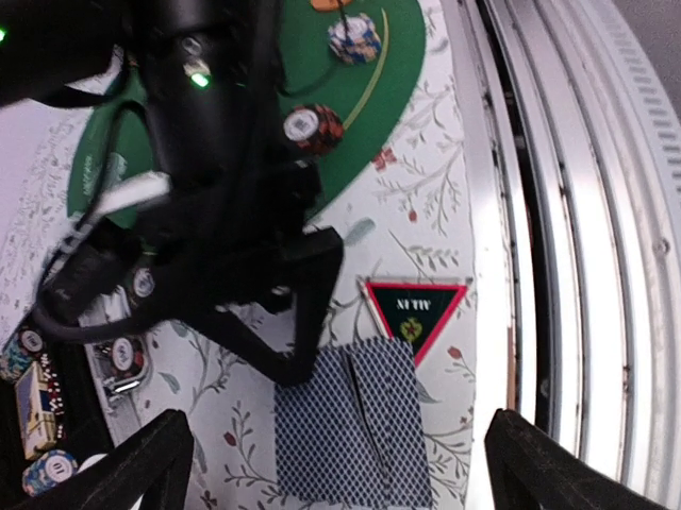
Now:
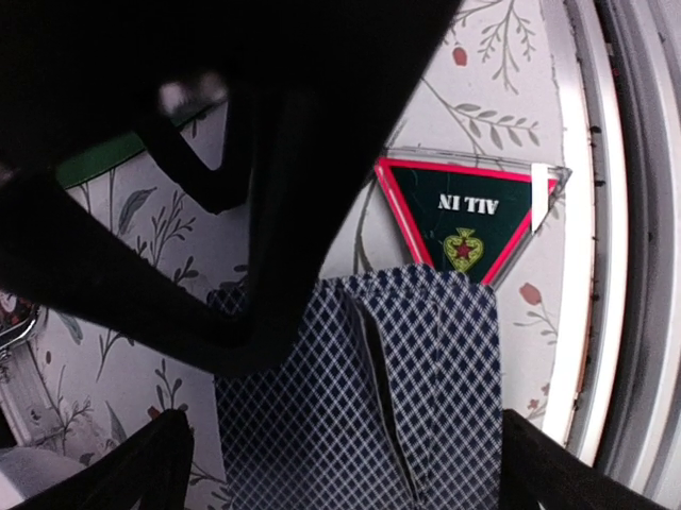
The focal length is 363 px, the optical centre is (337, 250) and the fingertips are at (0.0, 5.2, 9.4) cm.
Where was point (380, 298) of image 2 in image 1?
[360, 353]
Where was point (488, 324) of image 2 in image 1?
[410, 363]
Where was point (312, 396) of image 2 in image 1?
[327, 407]
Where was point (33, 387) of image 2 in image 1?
[132, 424]
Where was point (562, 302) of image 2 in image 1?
[476, 357]
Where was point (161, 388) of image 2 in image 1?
[235, 419]
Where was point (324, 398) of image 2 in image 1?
[333, 408]
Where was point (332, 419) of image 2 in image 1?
[337, 420]
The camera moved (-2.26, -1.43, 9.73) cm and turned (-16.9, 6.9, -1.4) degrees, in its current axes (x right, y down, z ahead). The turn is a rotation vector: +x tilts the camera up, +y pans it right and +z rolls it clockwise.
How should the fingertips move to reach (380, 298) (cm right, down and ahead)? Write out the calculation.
Match in image 1: (360, 353)
Lens distortion: small
With the camera's turn undone = (360, 353) rotated by (16.9, -6.9, 1.4) degrees = (315, 243)
Disparity in x = 315 - 380 = -65 px
Pixels from centre = 315 - 337 = -22 px
Depth = (focal length · move right - pixels from centre · move ahead) / disparity = (363 · (-2.26) - (-22) · 9.73) / (-65) = (-820.38 - (-214.06)) / (-65) = -606.32 / (-65) = 9.3 cm
Right of the camera = (x - centre x) · depth / focal length = (380 - 337) · 9.3 / 363 = 1.1 cm
Down from the camera = (y - centre y) · depth / focal length = (298 - 250) · 9.3 / 363 = 1.2 cm
Offset = (right, down, depth) - fingertips = (1.1, 1.2, 9.3) - (0.0, 5.2, 9.4) = (1.1, -4.0, -0.1) cm
Between the fingers? no
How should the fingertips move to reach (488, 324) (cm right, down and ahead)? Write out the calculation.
Match in image 1: (410, 363)
Lens distortion: small
With the camera's turn undone = (410, 363) rotated by (16.9, -6.9, 1.4) degrees = (362, 253)
Disparity in x = 362 - 488 = -126 px
Pixels from centre = 362 - 337 = 25 px
Depth = (focal length · move right - pixels from centre · move ahead) / disparity = (363 · (-2.26) - 25 · 9.73) / (-126) = (-820.38 - 243.25) / (-126) = -1063.63 / (-126) = 8.4 cm
Right of the camera ≈ 3.8 cm
Down from the camera ≈ 1.9 cm
Offset = (right, down, depth) - fingertips = (3.8, 1.9, 8.4) - (0.0, 5.2, 9.4) = (3.8, -3.3, -1.0) cm
Between the fingers? no
